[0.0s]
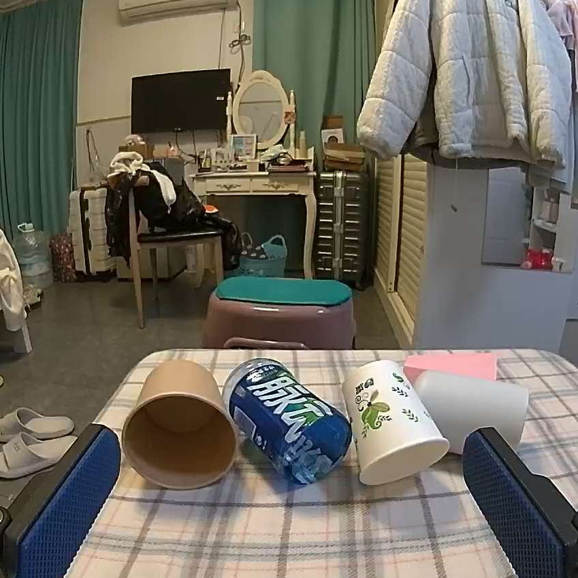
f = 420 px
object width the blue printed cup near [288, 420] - 62 mm.
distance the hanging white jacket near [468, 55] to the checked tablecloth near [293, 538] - 1190 mm.
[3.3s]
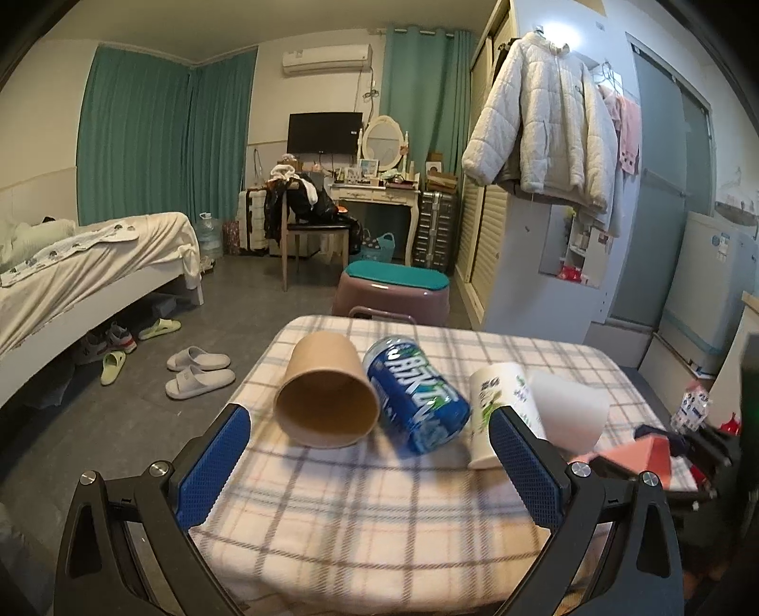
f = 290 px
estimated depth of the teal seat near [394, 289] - 775 mm.
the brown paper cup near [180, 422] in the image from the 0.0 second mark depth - 359 mm.
